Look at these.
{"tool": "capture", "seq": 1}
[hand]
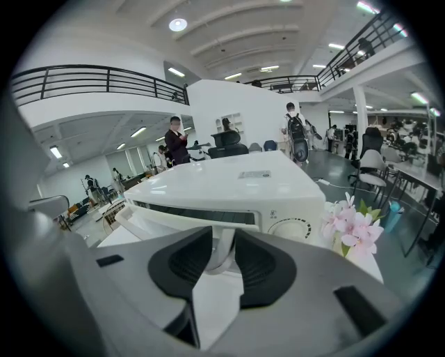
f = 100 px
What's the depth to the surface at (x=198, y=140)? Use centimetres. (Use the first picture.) 430 cm
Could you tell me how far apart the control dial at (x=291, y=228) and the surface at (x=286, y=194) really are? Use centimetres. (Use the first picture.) 4 cm
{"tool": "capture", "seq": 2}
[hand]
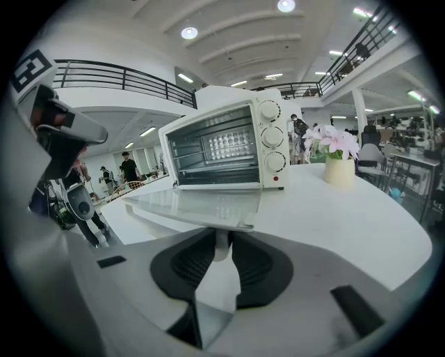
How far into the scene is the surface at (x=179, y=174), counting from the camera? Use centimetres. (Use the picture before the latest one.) 21 cm
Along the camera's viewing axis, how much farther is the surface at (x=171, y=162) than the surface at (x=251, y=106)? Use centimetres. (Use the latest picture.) 16 cm
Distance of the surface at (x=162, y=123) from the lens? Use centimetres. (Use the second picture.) 418 cm
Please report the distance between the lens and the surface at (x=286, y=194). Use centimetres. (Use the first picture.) 10 cm
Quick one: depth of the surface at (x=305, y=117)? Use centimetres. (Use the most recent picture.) 470 cm
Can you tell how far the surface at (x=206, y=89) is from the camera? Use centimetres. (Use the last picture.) 383 cm
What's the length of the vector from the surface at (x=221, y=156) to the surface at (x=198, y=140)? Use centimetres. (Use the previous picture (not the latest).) 353 cm
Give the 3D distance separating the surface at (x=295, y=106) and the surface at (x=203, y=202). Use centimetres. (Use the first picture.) 449 cm
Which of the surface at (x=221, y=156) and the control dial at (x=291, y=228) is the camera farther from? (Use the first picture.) The surface at (x=221, y=156)
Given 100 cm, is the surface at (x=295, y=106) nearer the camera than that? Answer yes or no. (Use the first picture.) No
